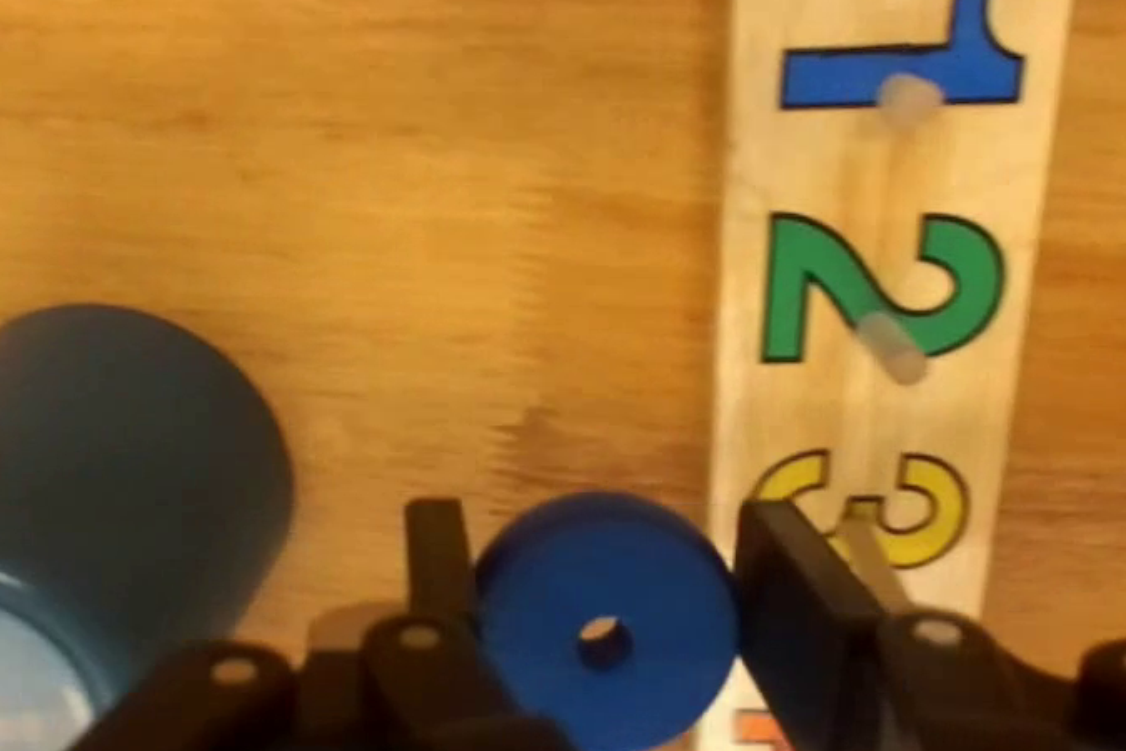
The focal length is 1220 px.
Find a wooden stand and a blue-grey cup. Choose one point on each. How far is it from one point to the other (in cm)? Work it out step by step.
Wooden stand: at (863, 174), depth ≈ 22.0 cm
Blue-grey cup: at (45, 489), depth ≈ 19.2 cm
Offset across the image ≈ 15.0 cm
Depth offset = 22.0 − 19.2 = 2.8 cm
Straight-line distance = √(offset across the image² + depth offset²) = √(15.0² + 2.8²) = 15.3 cm
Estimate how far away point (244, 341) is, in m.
0.247
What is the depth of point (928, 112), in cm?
21.5
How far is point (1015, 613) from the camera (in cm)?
25.6
